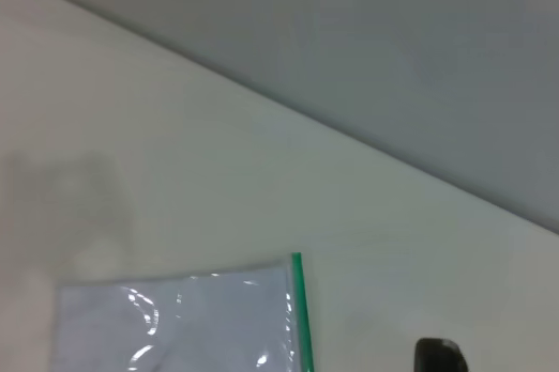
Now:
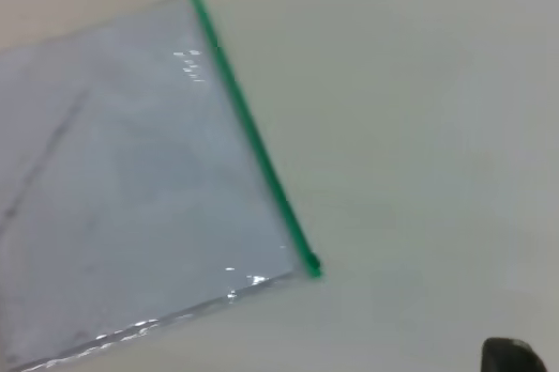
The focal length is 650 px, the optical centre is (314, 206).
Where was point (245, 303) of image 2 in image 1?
out of view
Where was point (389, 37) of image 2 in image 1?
[483, 354]
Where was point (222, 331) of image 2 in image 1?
out of view
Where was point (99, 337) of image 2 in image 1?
out of view
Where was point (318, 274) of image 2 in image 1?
out of view
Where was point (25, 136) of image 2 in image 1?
out of view
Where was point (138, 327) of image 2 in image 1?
out of view
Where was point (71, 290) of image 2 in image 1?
out of view
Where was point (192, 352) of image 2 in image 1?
out of view
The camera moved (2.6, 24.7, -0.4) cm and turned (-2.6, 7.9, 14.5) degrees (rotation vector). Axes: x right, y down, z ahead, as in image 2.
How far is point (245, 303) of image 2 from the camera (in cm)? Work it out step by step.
Match in image 1: out of view, so can't triangulate
Depth by eye: about 49.2 cm
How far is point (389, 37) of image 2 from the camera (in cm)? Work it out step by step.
Match in image 1: (483, 354)
Lens distortion: small
Corrected for the turn = (483, 354) rotated by (2.6, -7.9, -14.5) degrees = (417, 286)
Disparity in y = 286 - 37 = 249 px
Pixels from centre = 286 - 206 = 80 px
Depth = (focal length * move down - pixels from centre * move ahead) / disparity = (650 * 24.7 - 80 * (-0.4)) / 249 = (16055 - (-32)) / 249 = 16087 / 249 = 64.6 cm
